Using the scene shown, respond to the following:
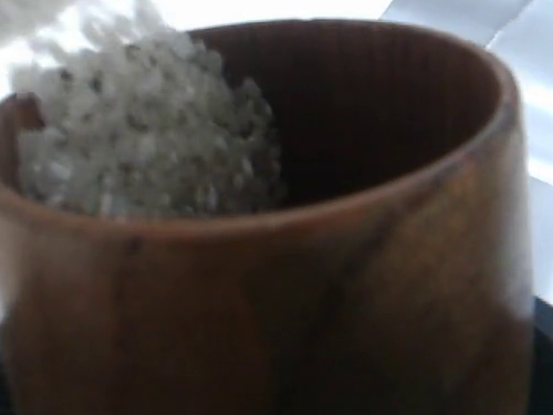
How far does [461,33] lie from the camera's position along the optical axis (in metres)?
0.68

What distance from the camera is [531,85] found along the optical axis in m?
0.65

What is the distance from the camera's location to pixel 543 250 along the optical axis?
0.66m

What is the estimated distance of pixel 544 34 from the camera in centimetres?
66.2

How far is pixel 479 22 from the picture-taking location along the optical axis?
26.77 inches

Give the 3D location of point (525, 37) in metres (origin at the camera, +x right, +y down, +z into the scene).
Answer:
(0.303, -0.207, 0.664)

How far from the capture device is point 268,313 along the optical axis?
5.7 cm

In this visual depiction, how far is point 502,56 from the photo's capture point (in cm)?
66.2

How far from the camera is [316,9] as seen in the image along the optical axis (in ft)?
1.27

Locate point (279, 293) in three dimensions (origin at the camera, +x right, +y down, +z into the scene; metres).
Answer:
(0.000, 0.009, 0.056)

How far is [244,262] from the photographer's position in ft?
0.18

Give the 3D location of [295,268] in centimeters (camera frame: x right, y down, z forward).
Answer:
(0.2, 0.6, 5.6)
